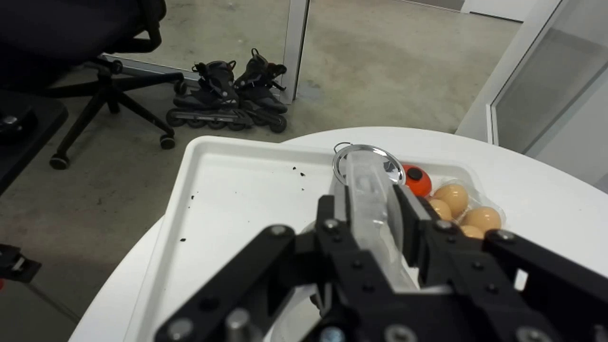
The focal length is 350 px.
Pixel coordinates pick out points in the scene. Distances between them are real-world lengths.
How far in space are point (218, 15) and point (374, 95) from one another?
114.9 centimetres

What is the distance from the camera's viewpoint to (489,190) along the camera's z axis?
0.56 m

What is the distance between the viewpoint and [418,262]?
0.14 meters

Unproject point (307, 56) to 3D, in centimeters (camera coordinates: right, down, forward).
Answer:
(2.6, -69.0, 208.3)

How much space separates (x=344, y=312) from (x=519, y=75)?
147.1 centimetres

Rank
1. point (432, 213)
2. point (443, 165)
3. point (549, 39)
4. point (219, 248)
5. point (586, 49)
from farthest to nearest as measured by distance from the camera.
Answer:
point (549, 39) > point (586, 49) > point (443, 165) > point (219, 248) > point (432, 213)

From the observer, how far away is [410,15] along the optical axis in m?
2.74

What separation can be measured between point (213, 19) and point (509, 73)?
5.625ft

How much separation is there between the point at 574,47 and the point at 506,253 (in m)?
1.15

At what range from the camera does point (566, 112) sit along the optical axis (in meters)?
0.87

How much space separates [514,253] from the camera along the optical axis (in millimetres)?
114

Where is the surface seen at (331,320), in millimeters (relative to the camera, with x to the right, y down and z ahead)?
(7, 37, 87)

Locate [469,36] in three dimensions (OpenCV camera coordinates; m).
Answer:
(1.237, -1.003, 2.593)

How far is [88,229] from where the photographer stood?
1186 mm

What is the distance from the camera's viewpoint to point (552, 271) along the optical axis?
104 mm

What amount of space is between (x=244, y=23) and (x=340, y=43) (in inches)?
24.68

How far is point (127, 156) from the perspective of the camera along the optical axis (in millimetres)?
1387

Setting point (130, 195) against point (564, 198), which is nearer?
point (564, 198)

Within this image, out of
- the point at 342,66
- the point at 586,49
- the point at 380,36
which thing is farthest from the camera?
the point at 380,36

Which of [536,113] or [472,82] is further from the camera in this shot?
[472,82]

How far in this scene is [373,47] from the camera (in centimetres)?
228.6

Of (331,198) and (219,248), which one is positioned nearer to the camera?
(331,198)

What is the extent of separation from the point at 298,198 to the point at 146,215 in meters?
0.94
